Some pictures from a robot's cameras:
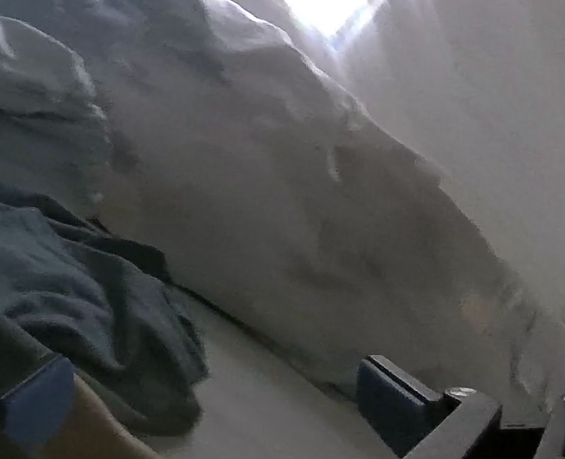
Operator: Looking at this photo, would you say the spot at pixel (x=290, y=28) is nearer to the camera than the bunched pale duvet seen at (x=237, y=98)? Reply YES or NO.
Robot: NO.
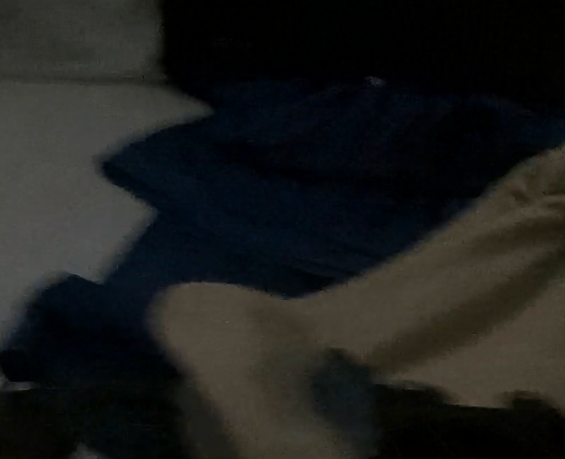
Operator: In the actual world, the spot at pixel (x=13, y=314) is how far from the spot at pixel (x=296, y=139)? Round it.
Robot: The Euclidean distance from the spot at pixel (x=13, y=314) to the spot at pixel (x=296, y=139) measures 18 cm.
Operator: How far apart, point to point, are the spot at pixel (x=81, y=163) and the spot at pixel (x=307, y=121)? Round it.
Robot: The distance from the spot at pixel (x=81, y=163) to the spot at pixel (x=307, y=121) is 13 cm.
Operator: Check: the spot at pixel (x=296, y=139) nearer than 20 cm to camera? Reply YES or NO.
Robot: NO.
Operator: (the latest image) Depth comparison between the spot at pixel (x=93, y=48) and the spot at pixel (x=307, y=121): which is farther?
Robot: Of the spot at pixel (x=93, y=48) and the spot at pixel (x=307, y=121), the camera is farther from the spot at pixel (x=93, y=48).
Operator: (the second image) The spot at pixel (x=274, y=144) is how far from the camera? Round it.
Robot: From the lens, the spot at pixel (x=274, y=144) is about 29 cm away.
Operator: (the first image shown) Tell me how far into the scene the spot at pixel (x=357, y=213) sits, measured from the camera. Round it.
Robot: The distance between the lens and the spot at pixel (x=357, y=213) is 67 cm.
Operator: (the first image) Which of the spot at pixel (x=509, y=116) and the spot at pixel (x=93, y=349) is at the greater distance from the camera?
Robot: Comparing the spot at pixel (x=93, y=349) and the spot at pixel (x=509, y=116), the more distant object is the spot at pixel (x=509, y=116).
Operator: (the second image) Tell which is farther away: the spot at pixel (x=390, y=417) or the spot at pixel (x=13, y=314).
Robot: Seen from the camera, of the spot at pixel (x=390, y=417) and the spot at pixel (x=13, y=314) the further one is the spot at pixel (x=13, y=314).
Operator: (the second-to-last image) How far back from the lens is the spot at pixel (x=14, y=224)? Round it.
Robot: The depth of the spot at pixel (x=14, y=224) is 29 cm.
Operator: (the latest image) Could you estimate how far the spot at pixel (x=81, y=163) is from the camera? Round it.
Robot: The camera sees the spot at pixel (x=81, y=163) at a depth of 24 cm.
